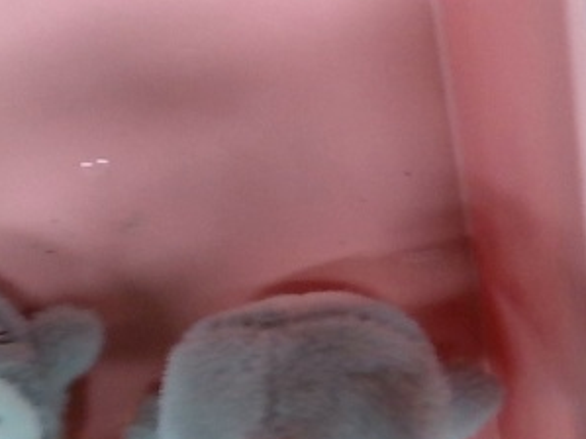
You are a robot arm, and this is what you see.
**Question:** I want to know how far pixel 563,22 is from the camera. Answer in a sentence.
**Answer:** Measured from the camera, pixel 563,22 is 5.0 inches away.

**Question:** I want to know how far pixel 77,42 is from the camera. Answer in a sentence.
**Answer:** Measured from the camera, pixel 77,42 is 8.7 inches away.

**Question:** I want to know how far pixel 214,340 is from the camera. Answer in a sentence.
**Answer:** Measured from the camera, pixel 214,340 is 8.5 inches away.

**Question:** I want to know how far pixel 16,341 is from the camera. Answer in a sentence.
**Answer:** Measured from the camera, pixel 16,341 is 8.9 inches away.

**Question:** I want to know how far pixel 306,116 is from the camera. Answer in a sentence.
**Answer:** Measured from the camera, pixel 306,116 is 9.0 inches away.

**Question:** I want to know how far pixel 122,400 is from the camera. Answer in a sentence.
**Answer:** Measured from the camera, pixel 122,400 is 10.5 inches away.

